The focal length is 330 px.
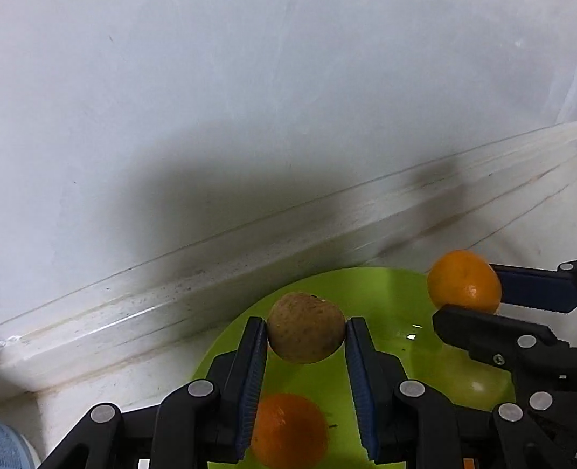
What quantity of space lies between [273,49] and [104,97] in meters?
0.062

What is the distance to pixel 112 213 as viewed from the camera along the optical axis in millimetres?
126

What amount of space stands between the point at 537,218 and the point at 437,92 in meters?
0.204

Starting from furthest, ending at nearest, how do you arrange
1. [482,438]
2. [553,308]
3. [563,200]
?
[563,200] → [553,308] → [482,438]

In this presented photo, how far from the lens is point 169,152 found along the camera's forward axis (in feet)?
0.396

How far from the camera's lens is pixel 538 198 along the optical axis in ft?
0.920

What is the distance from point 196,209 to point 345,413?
13.1cm

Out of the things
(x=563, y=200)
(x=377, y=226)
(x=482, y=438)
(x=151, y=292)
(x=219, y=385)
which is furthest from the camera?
(x=563, y=200)

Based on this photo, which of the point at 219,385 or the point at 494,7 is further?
the point at 494,7

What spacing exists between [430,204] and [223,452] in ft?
0.677

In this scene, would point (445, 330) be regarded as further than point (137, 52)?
Yes

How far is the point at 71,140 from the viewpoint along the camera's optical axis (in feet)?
0.313

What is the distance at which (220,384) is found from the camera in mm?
82

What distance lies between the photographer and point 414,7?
0.114 meters

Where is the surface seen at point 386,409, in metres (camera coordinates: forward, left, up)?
(0.070, -0.024, -0.043)

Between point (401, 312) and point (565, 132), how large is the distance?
13.44 inches

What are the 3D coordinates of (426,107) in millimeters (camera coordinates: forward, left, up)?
(166, -77, 73)

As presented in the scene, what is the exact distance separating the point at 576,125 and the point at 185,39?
0.478 meters

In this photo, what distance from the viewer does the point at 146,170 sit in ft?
0.397

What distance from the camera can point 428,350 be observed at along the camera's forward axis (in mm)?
178

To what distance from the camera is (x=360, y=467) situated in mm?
140

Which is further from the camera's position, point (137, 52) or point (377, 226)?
point (377, 226)

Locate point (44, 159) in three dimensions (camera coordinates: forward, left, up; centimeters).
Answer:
(9.4, 8.8, 2.7)
